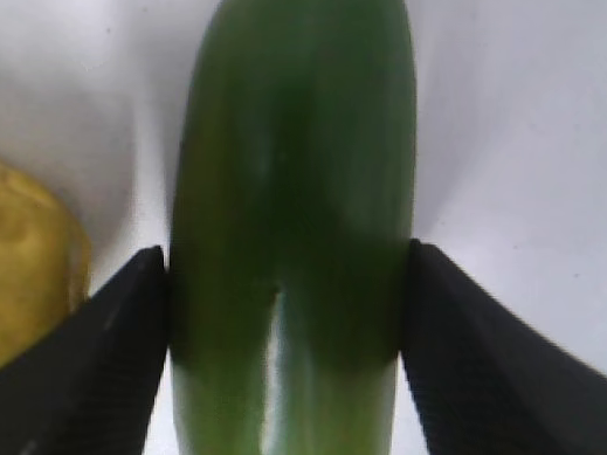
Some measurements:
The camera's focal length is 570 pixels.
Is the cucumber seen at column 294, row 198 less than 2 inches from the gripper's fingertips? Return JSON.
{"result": true}
